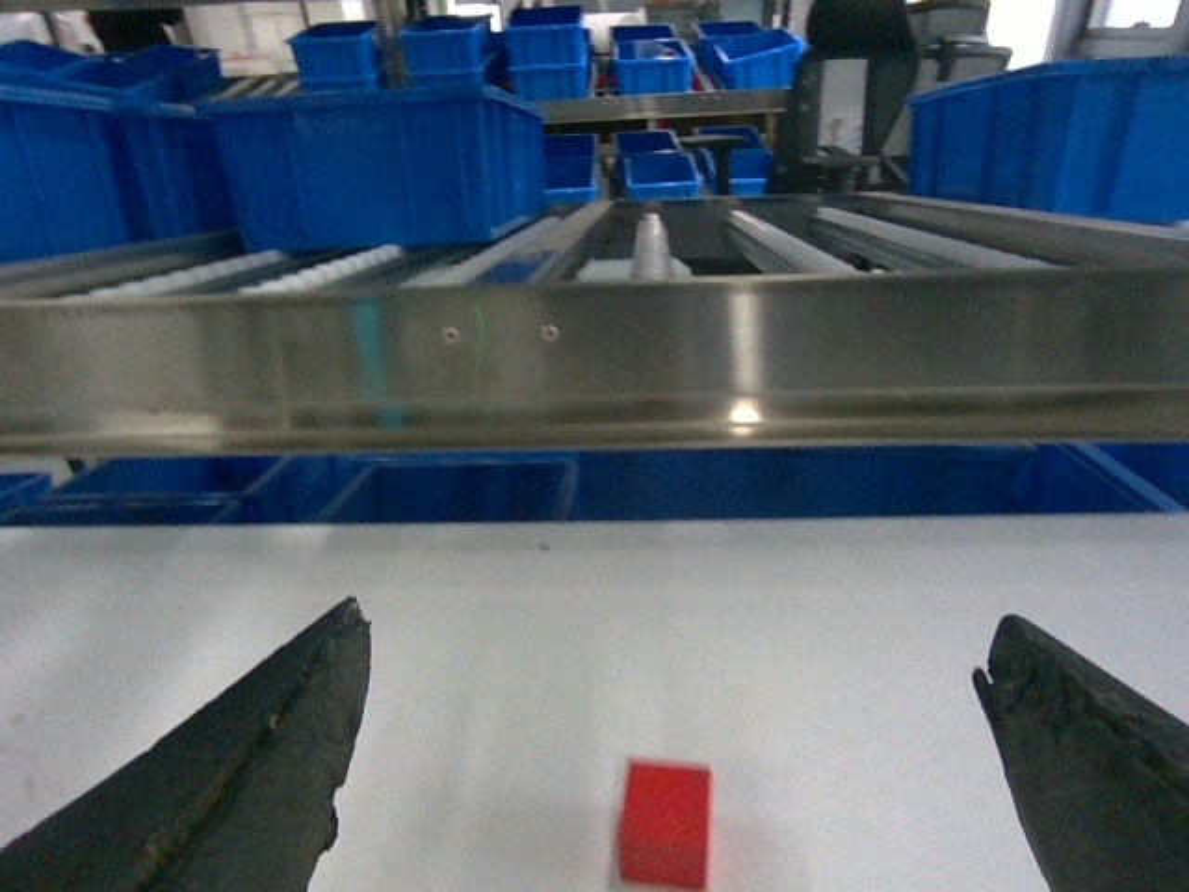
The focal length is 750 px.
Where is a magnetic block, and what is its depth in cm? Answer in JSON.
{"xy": [666, 798], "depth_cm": 29.7}
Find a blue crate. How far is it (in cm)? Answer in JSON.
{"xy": [411, 168], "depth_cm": 85.9}
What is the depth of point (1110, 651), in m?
0.404
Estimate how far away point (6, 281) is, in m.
0.627
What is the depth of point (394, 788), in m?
0.347
